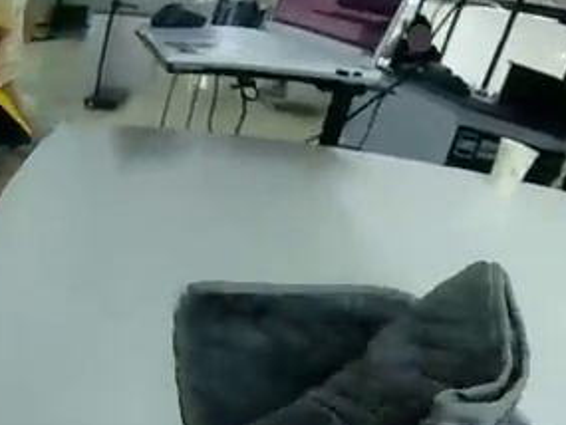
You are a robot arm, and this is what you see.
**Range to pixel <102, 181>?**
Approx. 392 millimetres.

**How far from pixel <382, 298> is pixel <153, 44>?**
Approx. 378 millimetres.

**Which is nearest the camera out of pixel <382, 298> and pixel <481, 70>?**
Pixel <382, 298>.

